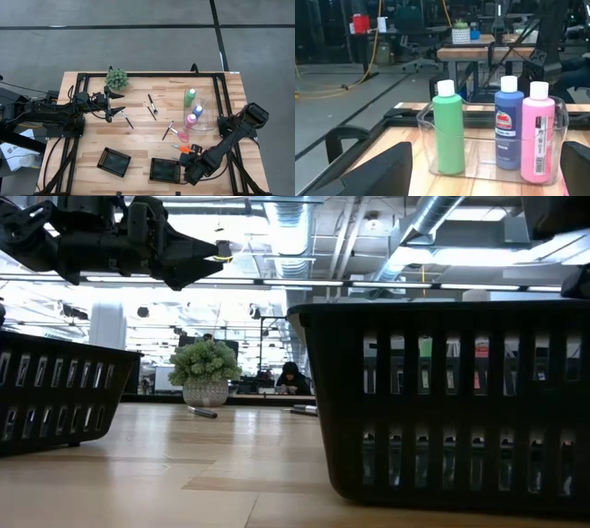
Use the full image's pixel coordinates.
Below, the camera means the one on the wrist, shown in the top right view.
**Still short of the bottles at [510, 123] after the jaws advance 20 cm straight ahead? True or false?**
true

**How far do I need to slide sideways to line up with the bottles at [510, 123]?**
Around 6.3 cm right.

